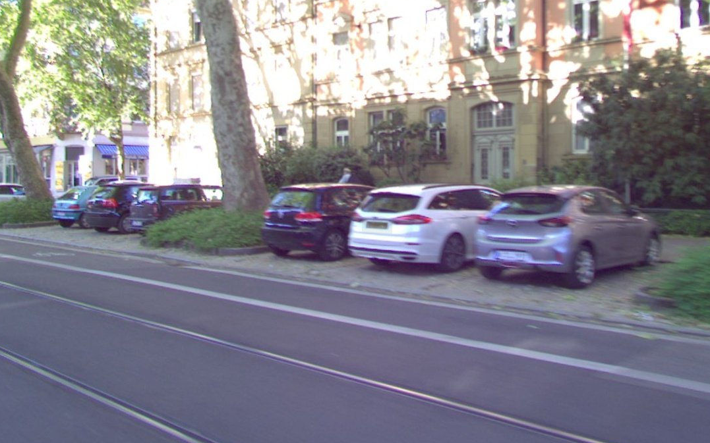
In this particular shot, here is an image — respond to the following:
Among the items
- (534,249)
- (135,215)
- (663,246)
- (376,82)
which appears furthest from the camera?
(376,82)

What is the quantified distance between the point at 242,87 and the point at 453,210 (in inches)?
262

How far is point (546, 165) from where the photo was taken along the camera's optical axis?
21915mm

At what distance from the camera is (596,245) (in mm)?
9380

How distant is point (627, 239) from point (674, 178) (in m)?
7.09

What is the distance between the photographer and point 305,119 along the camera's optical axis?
98.5ft

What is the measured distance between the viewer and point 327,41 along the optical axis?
1137 inches

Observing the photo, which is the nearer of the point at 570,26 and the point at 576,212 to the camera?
the point at 576,212

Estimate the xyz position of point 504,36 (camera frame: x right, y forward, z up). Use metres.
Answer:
(5.21, 22.27, 6.25)

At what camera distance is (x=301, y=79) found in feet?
99.5

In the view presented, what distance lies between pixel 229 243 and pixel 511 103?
12196 mm

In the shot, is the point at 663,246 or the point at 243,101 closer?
the point at 663,246

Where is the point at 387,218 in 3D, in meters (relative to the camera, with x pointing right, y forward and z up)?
(0.54, 10.85, 0.05)

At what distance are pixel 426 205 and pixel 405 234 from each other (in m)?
0.62

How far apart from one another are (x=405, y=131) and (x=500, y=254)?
1475 centimetres

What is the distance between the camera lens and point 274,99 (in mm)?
31732

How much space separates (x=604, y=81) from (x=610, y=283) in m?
8.89

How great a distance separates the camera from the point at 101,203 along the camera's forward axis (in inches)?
755

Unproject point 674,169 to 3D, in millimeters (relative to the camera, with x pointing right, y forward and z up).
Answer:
(7867, 15895, 1249)

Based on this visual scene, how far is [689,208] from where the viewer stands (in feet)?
57.2

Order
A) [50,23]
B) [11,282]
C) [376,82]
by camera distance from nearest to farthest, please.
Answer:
[11,282]
[376,82]
[50,23]

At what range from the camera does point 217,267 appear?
12.9 meters

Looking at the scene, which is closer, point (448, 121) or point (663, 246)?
point (663, 246)
